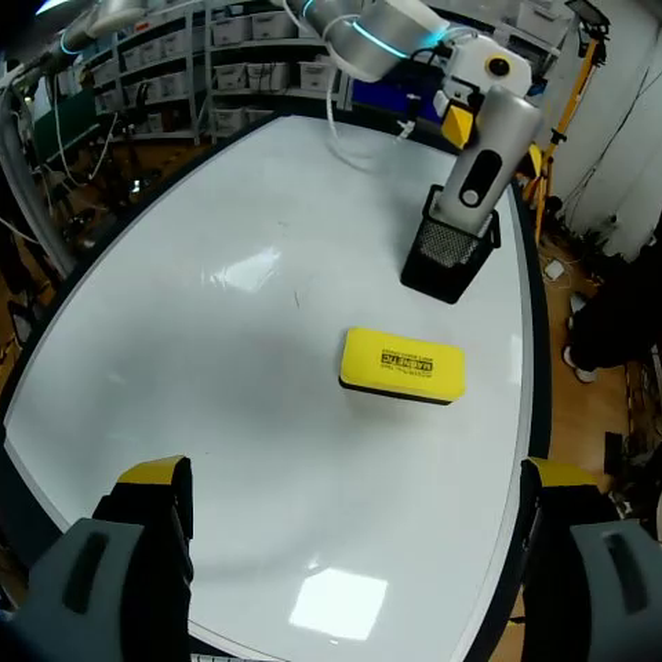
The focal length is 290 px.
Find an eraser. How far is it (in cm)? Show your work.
Pixel: (403, 364)
Edges: (399, 396), (409, 339)
Size in pixels = √((409 - 399)² + (396 - 339)²) = 58 px
True size ≈ 5.1 cm
Distance = focal length · true size / size in pixels = 290 · 5.1 / 58 = 25.5 cm
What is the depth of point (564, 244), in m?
1.918
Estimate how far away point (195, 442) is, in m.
0.208
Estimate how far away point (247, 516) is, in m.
0.186
